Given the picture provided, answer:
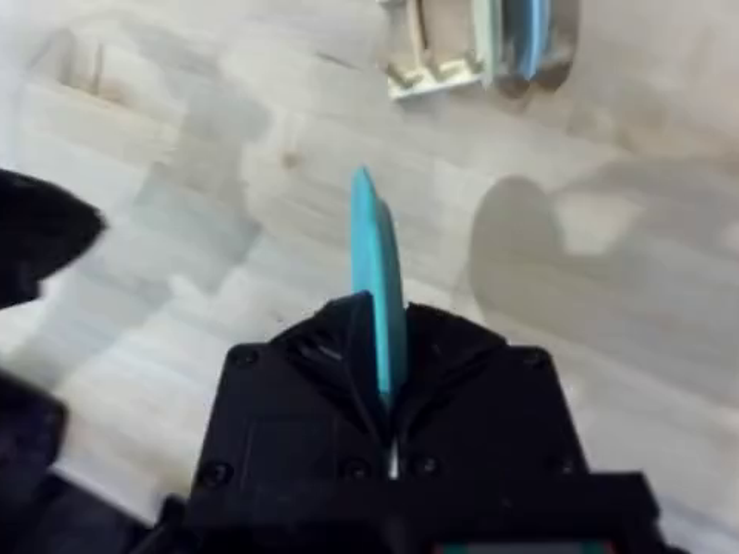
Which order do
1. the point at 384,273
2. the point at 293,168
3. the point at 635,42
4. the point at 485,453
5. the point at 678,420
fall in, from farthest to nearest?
the point at 293,168
the point at 678,420
the point at 635,42
the point at 384,273
the point at 485,453

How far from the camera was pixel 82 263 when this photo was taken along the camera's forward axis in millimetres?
528

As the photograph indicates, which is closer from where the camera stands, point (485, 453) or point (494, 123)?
point (485, 453)

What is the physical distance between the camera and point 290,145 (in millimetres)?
451

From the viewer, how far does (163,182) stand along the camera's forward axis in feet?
1.61

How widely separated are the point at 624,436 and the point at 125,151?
1.535 ft

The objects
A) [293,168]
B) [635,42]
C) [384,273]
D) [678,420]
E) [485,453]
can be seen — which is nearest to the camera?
[485,453]

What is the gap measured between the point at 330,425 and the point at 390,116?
33.4 cm

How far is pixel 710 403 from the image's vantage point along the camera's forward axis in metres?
0.39

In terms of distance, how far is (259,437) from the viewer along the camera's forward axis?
0.417 ft

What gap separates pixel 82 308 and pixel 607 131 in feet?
1.56

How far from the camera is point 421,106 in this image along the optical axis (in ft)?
1.36

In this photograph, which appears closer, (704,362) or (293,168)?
(704,362)

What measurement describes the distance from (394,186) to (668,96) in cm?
19.6

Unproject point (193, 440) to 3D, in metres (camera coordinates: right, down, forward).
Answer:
(-0.159, 0.148, 0.514)

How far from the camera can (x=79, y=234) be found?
324 millimetres

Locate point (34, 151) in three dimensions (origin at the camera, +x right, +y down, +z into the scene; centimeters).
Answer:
(-31.1, -11.7, 52.8)

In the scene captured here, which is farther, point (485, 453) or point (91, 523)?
point (91, 523)

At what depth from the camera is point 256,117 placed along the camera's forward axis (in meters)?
0.46

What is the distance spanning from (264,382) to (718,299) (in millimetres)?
349

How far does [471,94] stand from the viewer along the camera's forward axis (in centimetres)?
40.3

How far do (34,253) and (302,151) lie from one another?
0.22m

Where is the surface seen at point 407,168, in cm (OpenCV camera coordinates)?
(2.9, -8.2, 42.5)
